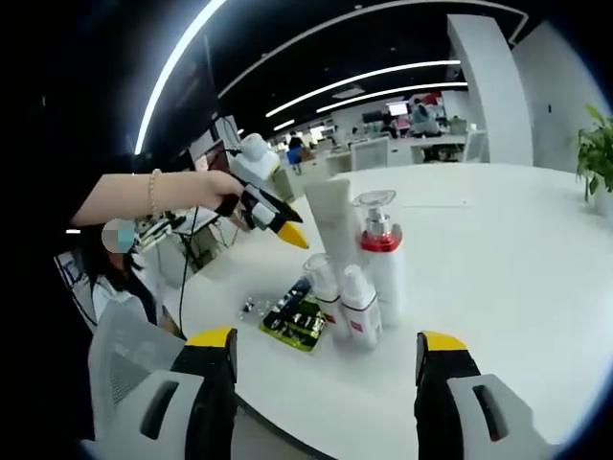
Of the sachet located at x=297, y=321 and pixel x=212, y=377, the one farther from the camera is the sachet located at x=297, y=321.
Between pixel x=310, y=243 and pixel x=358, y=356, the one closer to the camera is pixel x=358, y=356.
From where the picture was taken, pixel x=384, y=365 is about 0.19 m away.
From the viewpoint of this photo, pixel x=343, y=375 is 0.19 m away.
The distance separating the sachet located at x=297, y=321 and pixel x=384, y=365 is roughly 0.15 m.
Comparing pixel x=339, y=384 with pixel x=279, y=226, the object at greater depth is pixel x=279, y=226.
